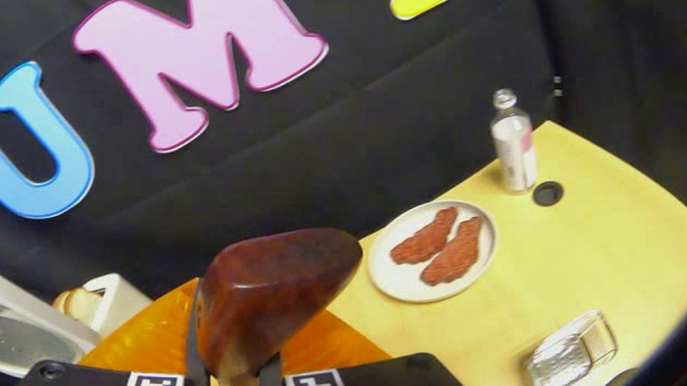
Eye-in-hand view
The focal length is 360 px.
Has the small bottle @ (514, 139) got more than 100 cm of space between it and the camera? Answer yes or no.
No

